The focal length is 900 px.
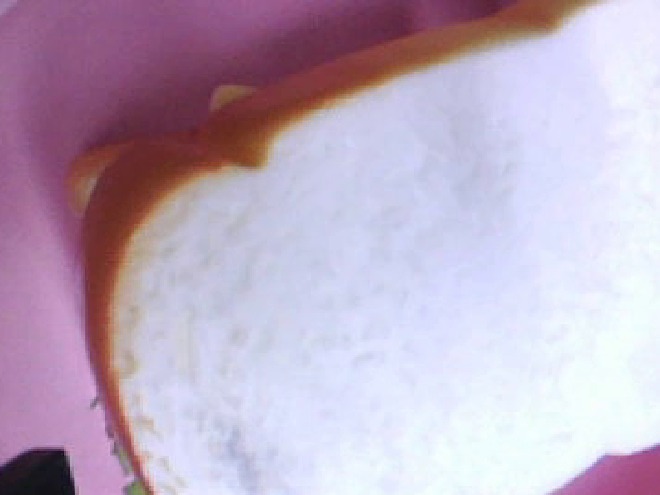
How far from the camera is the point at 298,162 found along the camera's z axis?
15.1cm

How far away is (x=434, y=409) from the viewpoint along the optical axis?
0.174m

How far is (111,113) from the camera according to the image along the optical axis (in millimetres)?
186

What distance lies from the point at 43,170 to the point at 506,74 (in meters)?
0.093

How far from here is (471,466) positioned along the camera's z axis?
7.14 inches

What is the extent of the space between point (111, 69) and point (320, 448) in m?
0.084

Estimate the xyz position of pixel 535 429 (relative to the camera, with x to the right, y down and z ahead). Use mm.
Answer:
(42, 38, 184)

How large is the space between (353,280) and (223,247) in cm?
2.5

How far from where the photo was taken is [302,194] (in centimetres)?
15.2

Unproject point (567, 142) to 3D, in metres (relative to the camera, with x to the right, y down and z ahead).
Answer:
(0.044, -0.020, 0.169)

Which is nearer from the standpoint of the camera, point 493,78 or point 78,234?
point 493,78

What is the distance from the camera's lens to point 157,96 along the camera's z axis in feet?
0.622

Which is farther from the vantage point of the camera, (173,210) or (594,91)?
(594,91)

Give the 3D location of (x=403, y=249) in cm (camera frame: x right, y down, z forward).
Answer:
(1.3, 0.0, 16.2)

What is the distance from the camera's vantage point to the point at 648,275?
0.183m

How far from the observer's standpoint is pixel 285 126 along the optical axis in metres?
0.149

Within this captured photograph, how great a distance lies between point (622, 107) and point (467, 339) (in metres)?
0.053

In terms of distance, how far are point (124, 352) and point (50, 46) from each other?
2.41 inches

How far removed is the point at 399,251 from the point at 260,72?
0.059 metres

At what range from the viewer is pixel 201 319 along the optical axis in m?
0.152

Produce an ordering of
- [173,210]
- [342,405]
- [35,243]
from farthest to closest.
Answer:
1. [35,243]
2. [342,405]
3. [173,210]

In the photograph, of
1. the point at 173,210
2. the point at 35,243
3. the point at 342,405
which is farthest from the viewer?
the point at 35,243
